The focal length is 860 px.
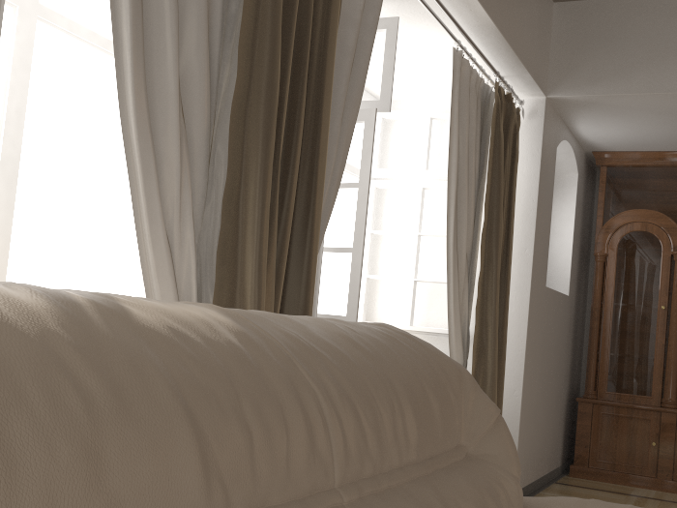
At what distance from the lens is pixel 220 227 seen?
230 centimetres

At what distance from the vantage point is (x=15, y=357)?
717 mm

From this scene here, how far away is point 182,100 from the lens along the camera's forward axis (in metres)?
2.12

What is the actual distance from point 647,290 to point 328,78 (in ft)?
13.4

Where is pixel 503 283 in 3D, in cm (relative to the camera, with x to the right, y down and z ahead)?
(89, 16, 464)

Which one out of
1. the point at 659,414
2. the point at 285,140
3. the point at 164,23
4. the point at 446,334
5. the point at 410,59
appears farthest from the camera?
the point at 659,414

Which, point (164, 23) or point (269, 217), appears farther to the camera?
point (269, 217)

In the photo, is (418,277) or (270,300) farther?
(418,277)

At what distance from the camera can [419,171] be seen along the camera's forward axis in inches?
202

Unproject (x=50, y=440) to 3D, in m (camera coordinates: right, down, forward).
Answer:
(-0.23, 0.15, 0.69)

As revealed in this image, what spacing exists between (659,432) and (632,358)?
519 mm

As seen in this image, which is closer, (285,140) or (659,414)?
(285,140)

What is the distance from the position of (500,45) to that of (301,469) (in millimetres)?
3474

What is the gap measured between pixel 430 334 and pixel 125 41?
338 centimetres

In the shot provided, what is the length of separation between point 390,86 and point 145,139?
1886 mm

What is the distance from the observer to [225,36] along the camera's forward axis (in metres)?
2.26

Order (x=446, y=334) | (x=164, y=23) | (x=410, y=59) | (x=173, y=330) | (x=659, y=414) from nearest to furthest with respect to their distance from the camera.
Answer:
1. (x=173, y=330)
2. (x=164, y=23)
3. (x=410, y=59)
4. (x=446, y=334)
5. (x=659, y=414)

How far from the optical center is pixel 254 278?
2145mm

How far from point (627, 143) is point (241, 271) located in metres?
4.35

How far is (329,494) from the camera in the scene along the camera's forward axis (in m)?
1.09

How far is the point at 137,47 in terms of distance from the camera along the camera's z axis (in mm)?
1906

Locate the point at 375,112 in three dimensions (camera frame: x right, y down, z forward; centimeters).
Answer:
(15, -58, 355)

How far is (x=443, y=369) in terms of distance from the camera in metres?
1.74
